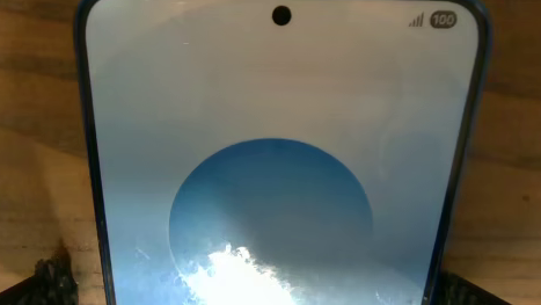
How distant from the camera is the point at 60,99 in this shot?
75 millimetres

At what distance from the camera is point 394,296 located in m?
0.084

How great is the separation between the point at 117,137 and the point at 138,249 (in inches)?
0.97

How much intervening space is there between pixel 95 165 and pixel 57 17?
29 millimetres

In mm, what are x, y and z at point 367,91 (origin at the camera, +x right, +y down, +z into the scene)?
(17, -11, 68)

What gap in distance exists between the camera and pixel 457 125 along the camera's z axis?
7.2 centimetres

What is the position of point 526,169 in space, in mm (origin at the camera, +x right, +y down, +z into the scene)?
(56, 4, 86)

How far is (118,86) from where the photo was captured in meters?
0.066

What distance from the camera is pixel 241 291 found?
81 millimetres

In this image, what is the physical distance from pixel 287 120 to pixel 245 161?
0.037ft

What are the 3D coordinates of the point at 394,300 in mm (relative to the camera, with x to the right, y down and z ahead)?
(28, 33, 85)

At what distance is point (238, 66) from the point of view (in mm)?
66

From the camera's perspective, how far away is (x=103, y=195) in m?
0.073

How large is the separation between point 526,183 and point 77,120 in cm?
9.9

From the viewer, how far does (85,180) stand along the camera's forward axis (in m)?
0.081

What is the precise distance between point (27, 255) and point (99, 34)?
0.193 ft

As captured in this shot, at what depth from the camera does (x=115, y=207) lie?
0.074m
